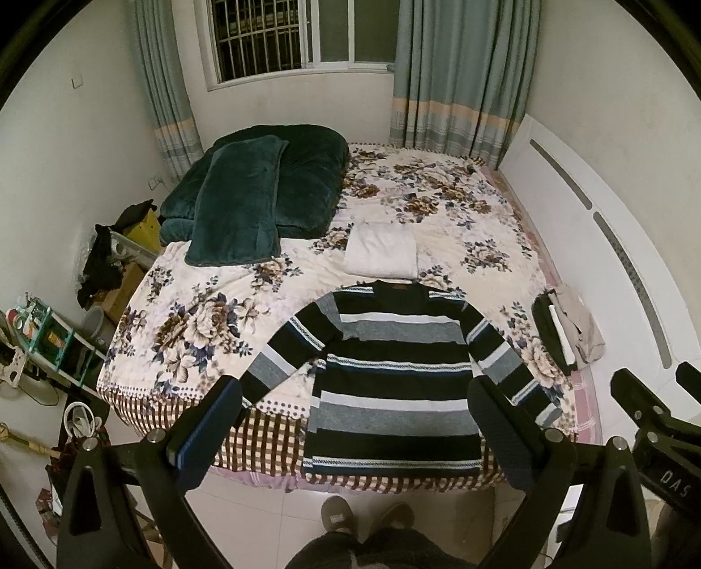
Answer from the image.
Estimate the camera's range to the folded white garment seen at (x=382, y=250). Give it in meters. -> Around 0.931 m
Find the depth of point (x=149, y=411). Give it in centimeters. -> Around 60.7 cm
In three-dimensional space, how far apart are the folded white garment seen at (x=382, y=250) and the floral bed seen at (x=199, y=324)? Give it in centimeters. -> Around 67.1 cm
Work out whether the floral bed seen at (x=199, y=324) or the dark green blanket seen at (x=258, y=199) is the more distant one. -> The dark green blanket
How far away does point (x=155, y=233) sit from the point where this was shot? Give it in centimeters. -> Around 147.9 cm
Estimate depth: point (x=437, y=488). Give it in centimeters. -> Around 53.3 cm
